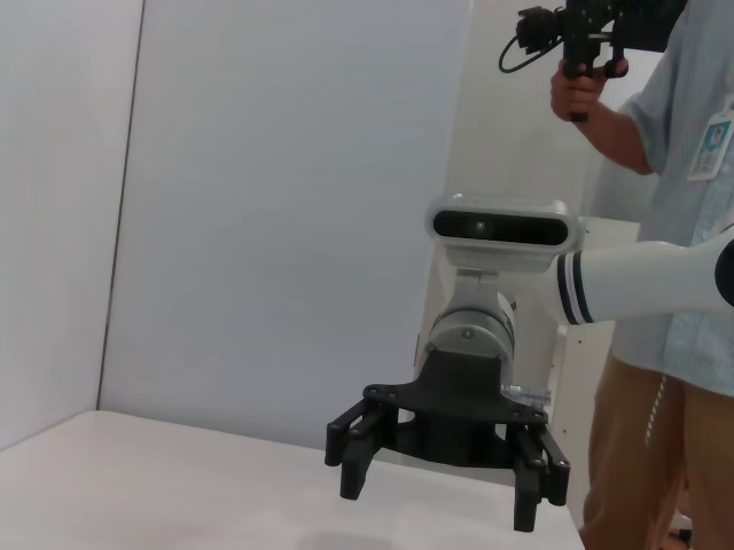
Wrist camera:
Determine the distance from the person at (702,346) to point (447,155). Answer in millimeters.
about 387 mm
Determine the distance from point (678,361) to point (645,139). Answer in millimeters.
about 375 mm
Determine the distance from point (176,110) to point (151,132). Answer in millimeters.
about 39 mm
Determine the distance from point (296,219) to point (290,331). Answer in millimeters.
about 136 mm
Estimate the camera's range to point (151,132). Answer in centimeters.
about 84.2 cm
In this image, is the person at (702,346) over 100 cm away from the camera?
nope
